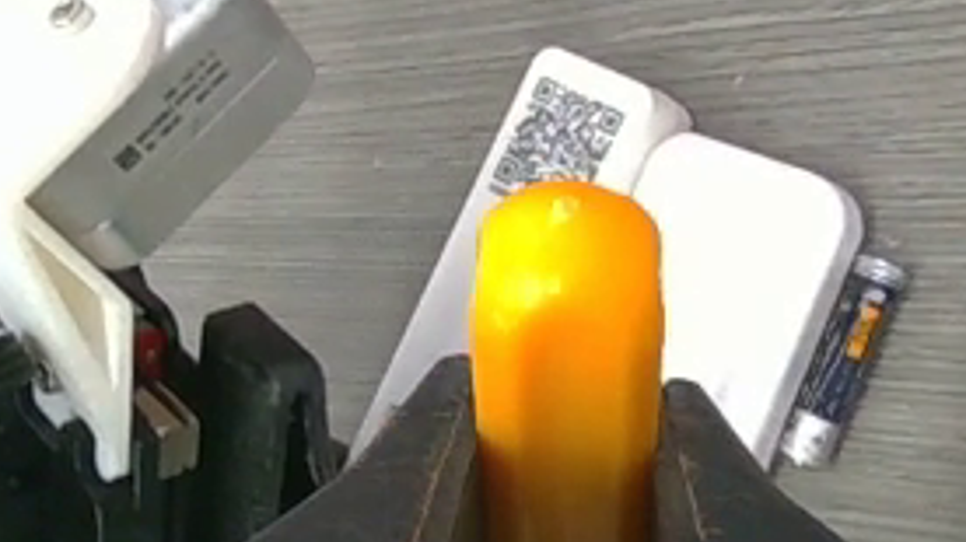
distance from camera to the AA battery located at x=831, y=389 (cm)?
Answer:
26.4 cm
